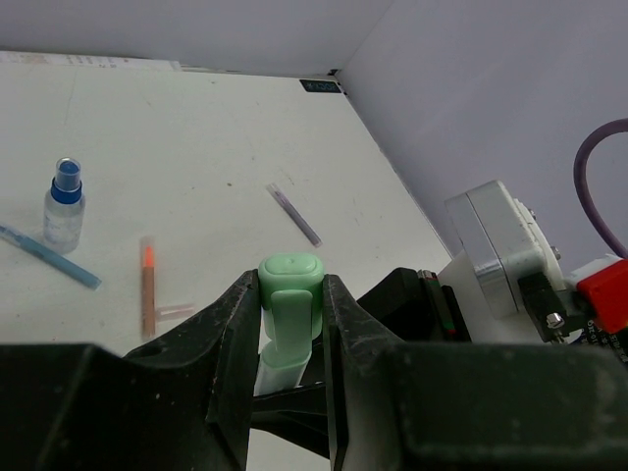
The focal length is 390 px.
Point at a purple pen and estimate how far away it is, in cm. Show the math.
Location: (295, 215)
Opposite edges: (269, 185), (319, 245)
Span in pixels = √((319 − 269)² + (245 − 185)²) = 78 px
Physical span ≈ 12.0 cm
Depth = focal length × physical span ÷ span in pixels = 390 × 12.0 ÷ 78 = 60.0 cm
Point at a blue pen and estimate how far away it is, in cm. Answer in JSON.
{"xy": [49, 257], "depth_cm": 37.8}
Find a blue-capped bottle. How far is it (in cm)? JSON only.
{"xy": [64, 208], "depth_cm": 33.2}
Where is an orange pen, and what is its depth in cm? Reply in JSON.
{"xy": [148, 285], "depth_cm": 41.7}
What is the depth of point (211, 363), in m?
0.070
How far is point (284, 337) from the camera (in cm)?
15.0
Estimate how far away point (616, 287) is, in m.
0.121
